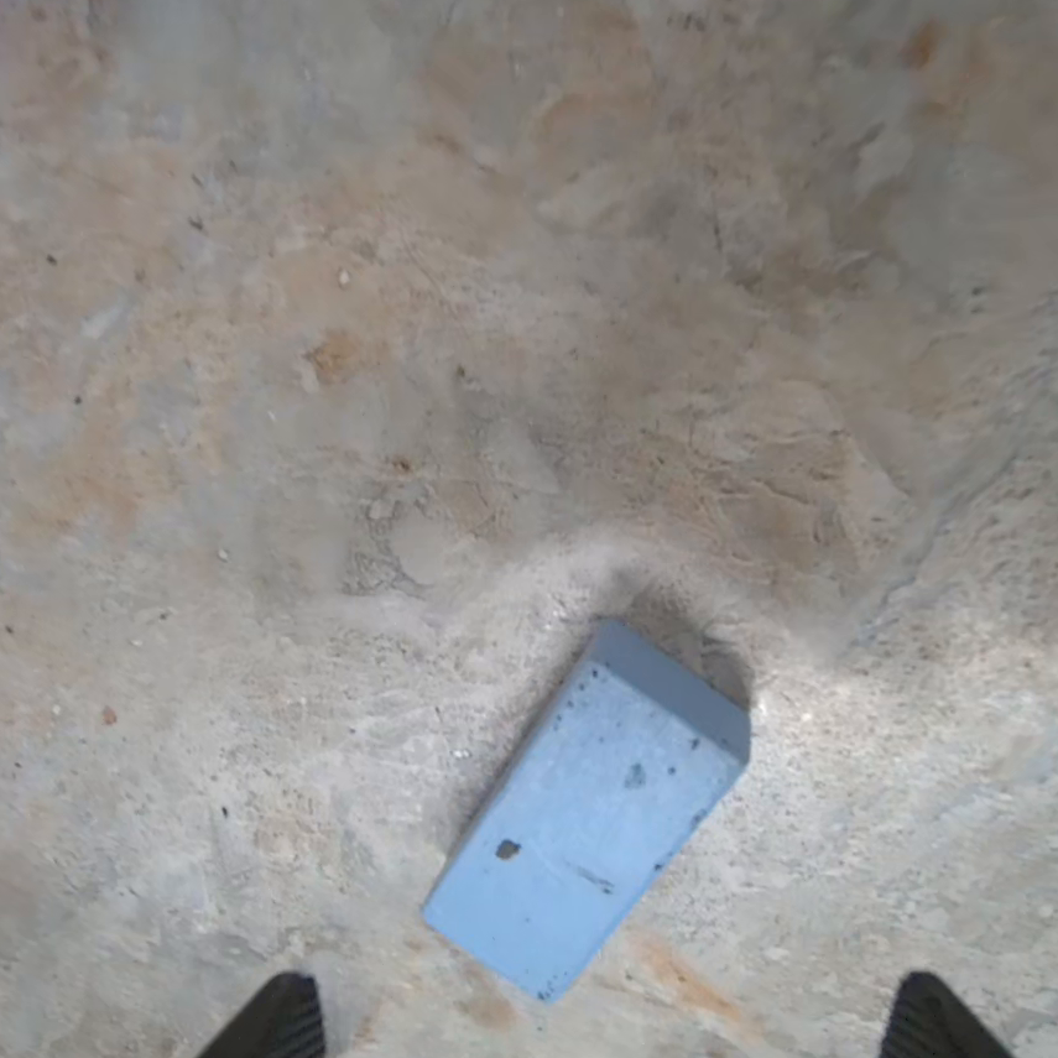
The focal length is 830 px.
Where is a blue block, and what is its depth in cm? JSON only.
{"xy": [627, 764], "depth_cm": 13.0}
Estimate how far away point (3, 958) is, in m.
0.199
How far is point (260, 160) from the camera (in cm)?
12.6
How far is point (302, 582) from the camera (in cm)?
14.9
